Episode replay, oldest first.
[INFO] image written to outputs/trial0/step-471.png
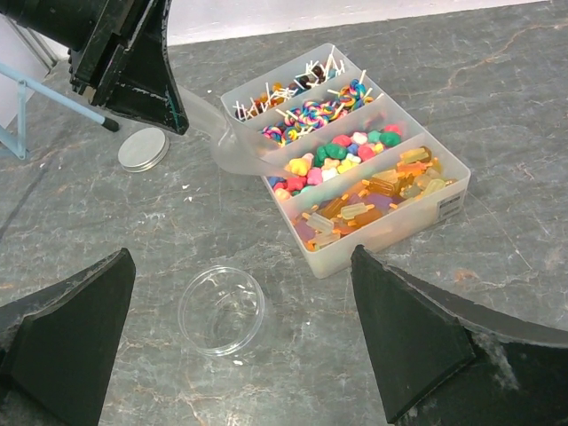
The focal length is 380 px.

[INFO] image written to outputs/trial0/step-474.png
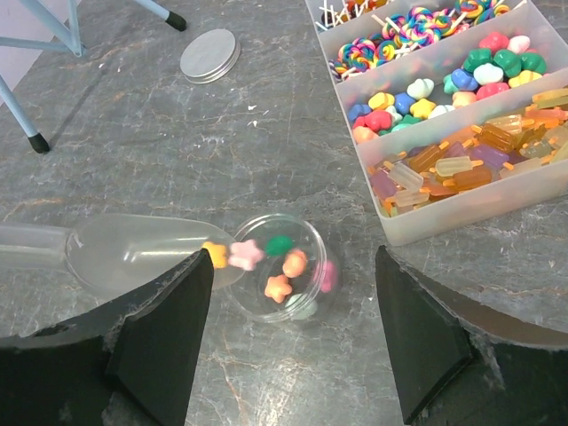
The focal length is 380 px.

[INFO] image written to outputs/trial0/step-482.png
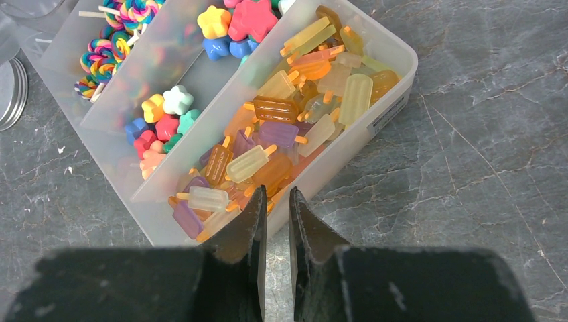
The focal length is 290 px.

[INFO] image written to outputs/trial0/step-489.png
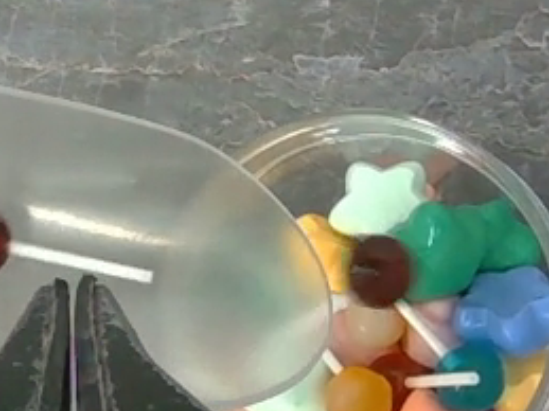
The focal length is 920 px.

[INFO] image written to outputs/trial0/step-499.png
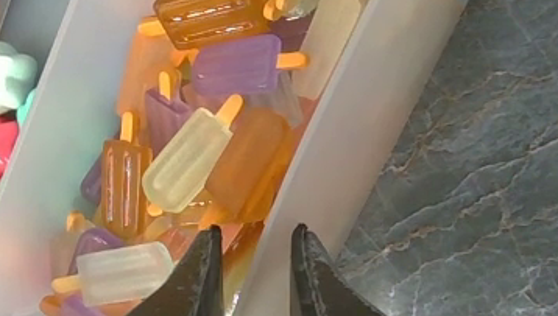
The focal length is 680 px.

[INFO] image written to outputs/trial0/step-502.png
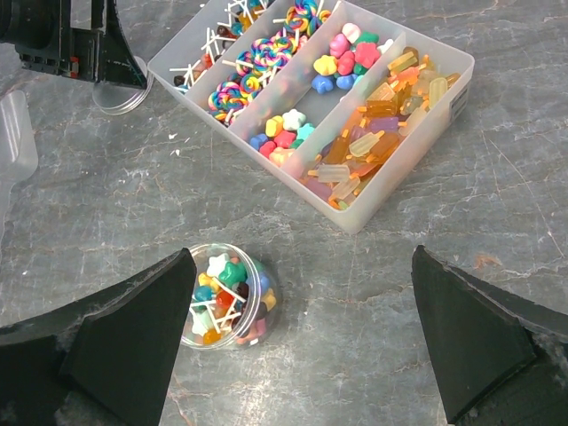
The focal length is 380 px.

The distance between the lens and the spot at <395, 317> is 30.4cm.
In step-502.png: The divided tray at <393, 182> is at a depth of 32.5cm.
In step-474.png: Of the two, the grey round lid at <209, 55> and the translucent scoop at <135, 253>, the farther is the grey round lid.
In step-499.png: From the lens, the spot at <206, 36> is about 16.9cm away.
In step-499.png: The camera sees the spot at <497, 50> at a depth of 17.1cm.
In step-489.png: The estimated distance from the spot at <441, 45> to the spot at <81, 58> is 11.5cm.
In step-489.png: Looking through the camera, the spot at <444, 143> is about 21.7cm away.
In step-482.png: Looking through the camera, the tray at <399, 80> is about 15.8cm away.
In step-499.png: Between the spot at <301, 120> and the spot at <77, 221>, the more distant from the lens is the spot at <77, 221>.
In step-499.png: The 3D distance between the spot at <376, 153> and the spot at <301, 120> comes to 2.3cm.
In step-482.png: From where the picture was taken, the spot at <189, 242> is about 19.2cm away.
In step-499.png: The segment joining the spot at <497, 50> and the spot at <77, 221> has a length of 12.2cm.
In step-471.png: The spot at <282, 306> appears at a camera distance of 39.6cm.
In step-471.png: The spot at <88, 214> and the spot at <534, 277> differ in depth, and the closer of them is the spot at <534, 277>.
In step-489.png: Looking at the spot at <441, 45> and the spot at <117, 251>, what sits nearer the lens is the spot at <117, 251>.
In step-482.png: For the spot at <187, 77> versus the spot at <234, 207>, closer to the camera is the spot at <234, 207>.
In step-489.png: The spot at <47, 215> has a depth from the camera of 16.5cm.
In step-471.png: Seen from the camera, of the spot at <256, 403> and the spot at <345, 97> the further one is the spot at <345, 97>.
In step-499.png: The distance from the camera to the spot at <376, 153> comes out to 17.0cm.
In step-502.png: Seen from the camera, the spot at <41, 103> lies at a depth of 55.4cm.
